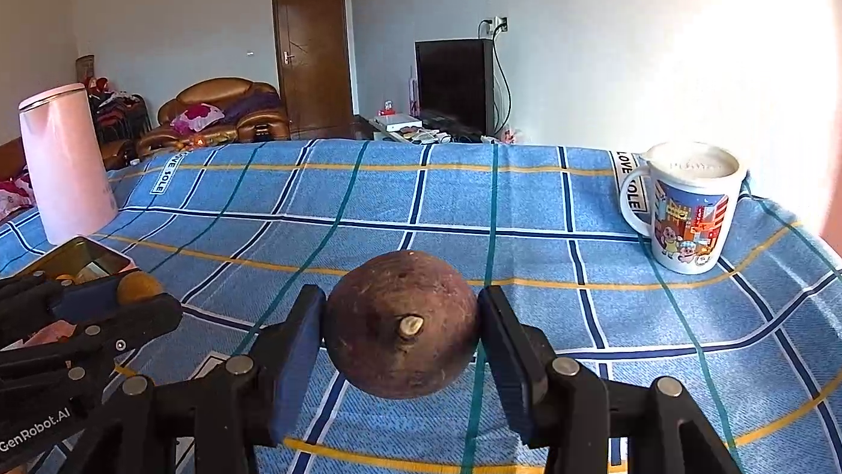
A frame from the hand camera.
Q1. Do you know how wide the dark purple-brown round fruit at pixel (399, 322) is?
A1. About 0.045 meters, judging by the image.

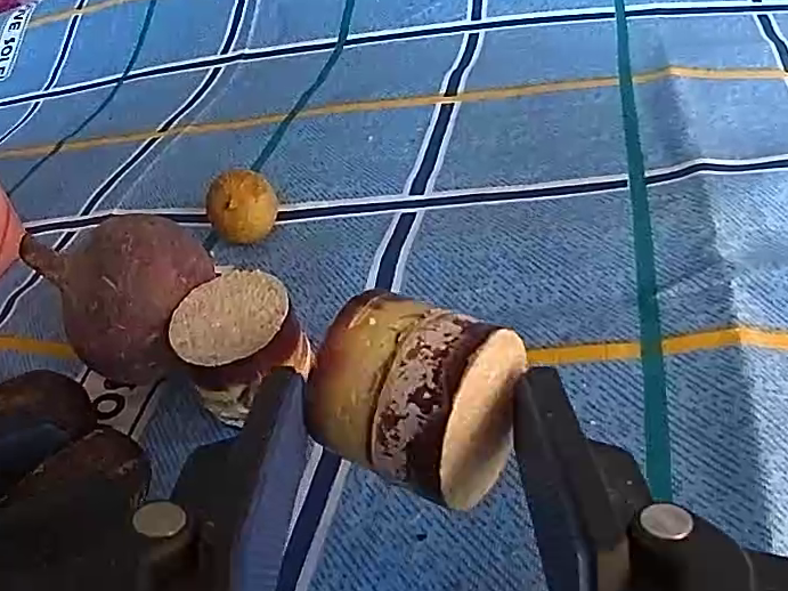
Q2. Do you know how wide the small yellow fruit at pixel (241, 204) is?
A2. About 0.026 meters, judging by the image.

